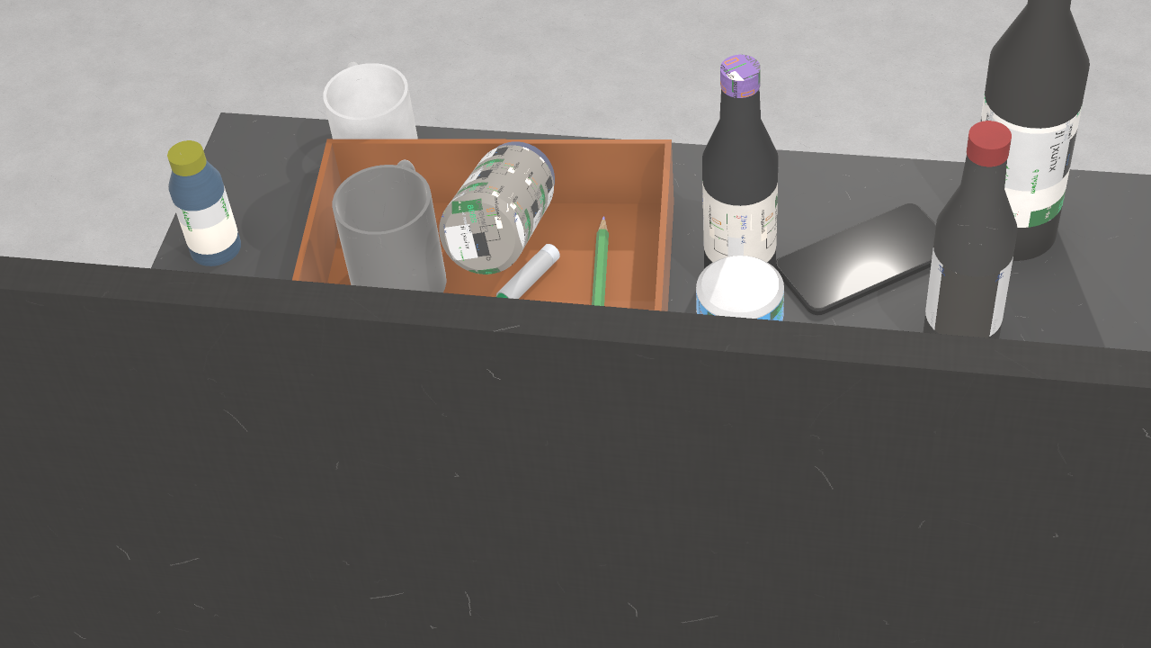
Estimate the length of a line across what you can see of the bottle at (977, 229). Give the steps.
Actual span ≈ 5.9 cm
Opposite edges: (936, 224), (1016, 234)
Span in the image = √((1016 − 936)² + (234 − 224)²) = 81 px
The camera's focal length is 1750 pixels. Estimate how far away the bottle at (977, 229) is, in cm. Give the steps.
Distance from the camera = focal length × actual span ÷ span in the image = 1750 × 5.9 ÷ 81 = 127.5 cm
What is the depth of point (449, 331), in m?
0.77
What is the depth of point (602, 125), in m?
2.73
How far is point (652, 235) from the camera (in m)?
1.52
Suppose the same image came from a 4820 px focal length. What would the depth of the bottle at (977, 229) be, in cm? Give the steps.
Distance from the camera = focal length × actual span ÷ span in the image = 4820 × 5.9 ÷ 81 = 351.1 cm
